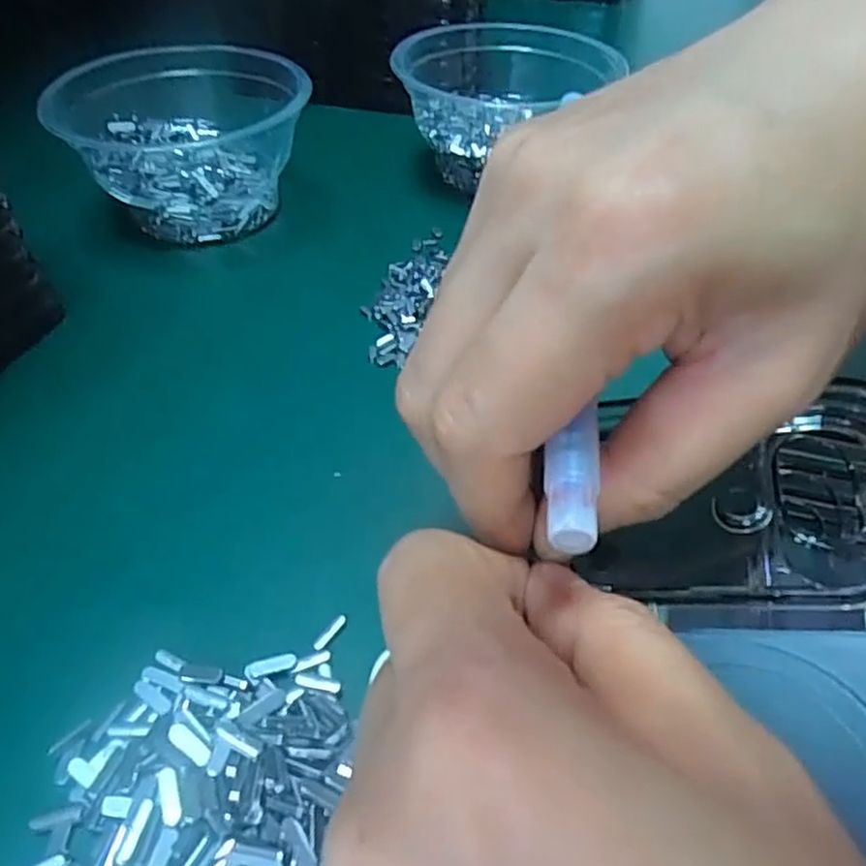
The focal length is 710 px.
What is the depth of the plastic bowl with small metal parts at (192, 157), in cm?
33.9
